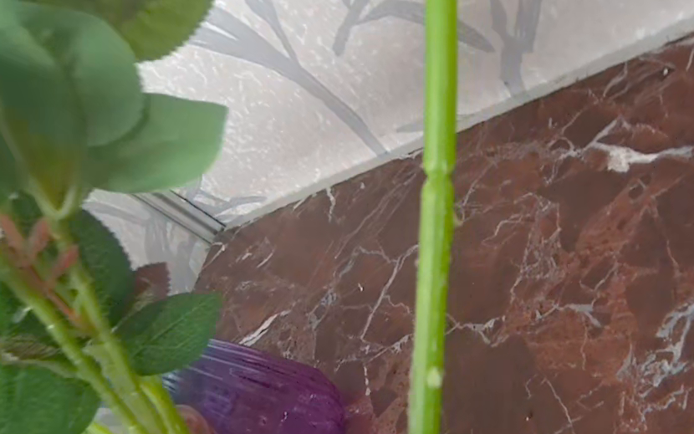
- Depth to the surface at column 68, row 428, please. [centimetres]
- The camera is 17.5 centimetres from the surface at column 68, row 428.
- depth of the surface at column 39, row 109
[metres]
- About 0.139 metres.
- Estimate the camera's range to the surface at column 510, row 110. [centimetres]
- Depth: 54.7 centimetres.
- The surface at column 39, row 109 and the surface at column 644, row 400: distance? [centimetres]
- Best guess: 33.2 centimetres.
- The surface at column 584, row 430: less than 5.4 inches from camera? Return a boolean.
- False
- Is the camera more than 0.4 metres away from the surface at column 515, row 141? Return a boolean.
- True
